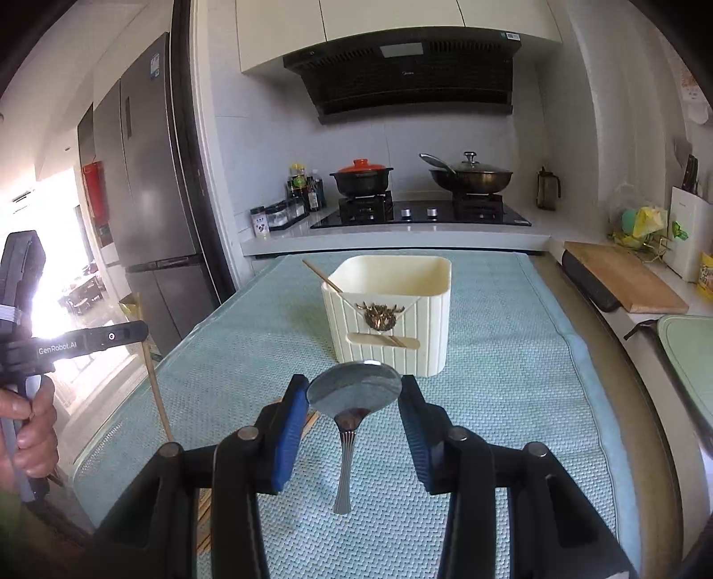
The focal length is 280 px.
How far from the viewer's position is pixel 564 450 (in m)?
0.204

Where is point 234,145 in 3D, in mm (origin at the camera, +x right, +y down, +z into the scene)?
(-434, -599, 811)

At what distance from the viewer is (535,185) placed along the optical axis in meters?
0.975

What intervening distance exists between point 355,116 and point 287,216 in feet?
1.838

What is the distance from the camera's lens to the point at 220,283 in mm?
958

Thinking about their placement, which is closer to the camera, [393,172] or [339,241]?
[339,241]

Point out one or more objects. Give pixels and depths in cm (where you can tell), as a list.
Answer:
- cream ribbed utensil holder (392, 312): 31.2 cm
- knife block (689, 232)
- cutting board (624, 276)
- fridge (147, 178): 82.1 cm
- metal spoon (354, 390): 10.3 cm

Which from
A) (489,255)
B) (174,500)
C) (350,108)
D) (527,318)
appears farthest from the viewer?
(350,108)

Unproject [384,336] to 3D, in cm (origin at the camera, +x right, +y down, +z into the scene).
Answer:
(4.0, 3.5, 33.8)

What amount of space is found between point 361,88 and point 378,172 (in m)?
0.422

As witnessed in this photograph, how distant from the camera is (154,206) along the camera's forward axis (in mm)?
884

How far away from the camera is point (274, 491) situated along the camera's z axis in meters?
0.062

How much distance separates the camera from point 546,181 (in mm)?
858

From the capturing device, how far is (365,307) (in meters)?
0.322

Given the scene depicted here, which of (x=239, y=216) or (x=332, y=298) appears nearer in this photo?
(x=332, y=298)

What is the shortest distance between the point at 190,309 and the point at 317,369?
1004 millimetres

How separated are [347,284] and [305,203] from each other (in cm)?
92.5

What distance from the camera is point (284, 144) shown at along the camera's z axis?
113.2 cm
